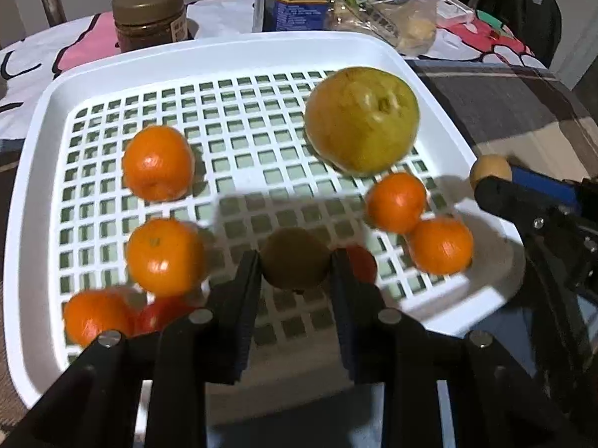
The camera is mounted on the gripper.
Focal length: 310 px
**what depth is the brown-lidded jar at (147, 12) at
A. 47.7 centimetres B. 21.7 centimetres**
B. 21.7 centimetres

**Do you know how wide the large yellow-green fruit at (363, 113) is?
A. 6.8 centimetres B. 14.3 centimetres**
A. 6.8 centimetres

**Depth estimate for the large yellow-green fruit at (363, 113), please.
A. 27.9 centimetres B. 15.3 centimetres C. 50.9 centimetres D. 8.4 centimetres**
B. 15.3 centimetres

